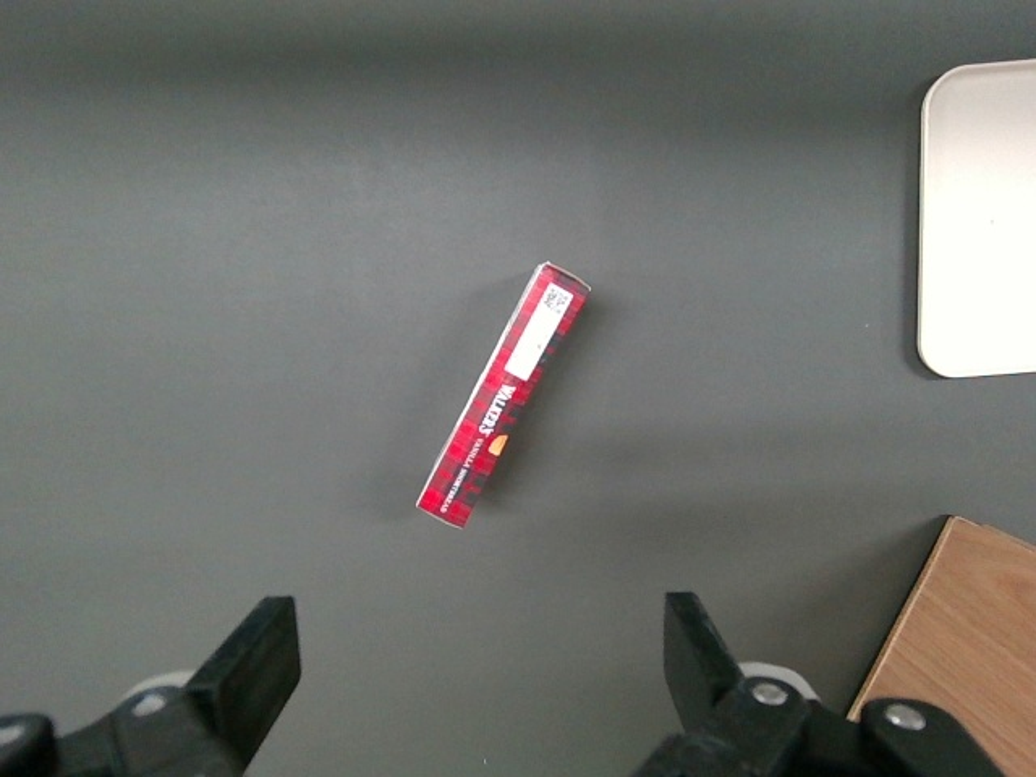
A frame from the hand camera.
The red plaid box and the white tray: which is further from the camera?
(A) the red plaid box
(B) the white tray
B
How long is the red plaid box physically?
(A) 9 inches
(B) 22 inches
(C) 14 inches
A
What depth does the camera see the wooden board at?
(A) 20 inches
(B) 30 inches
A
